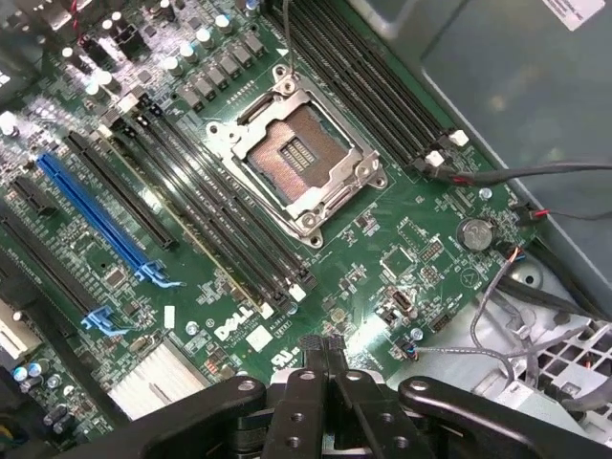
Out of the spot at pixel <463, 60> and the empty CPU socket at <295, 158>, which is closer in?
spot at pixel <463, 60>
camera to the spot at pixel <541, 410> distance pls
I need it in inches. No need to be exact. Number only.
6
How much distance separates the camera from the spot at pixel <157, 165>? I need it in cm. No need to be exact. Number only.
23
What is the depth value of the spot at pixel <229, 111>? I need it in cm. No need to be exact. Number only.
24
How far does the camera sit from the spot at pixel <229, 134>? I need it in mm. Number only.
230
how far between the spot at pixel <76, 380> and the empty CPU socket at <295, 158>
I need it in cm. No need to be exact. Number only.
19
